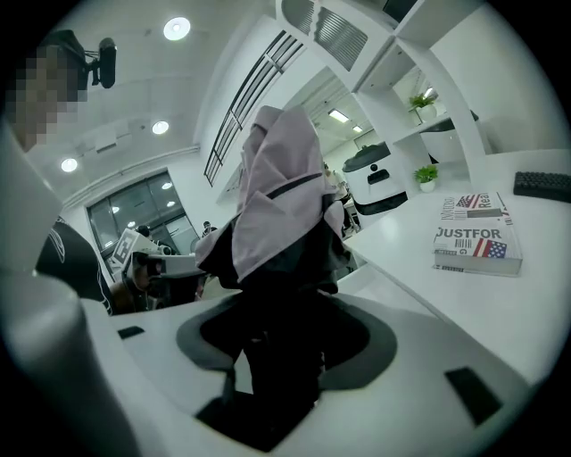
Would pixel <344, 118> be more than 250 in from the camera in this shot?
no

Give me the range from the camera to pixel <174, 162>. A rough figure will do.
about 386 cm

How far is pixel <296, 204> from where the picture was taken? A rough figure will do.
about 8 cm

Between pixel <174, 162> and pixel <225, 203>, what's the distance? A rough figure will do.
about 252 cm

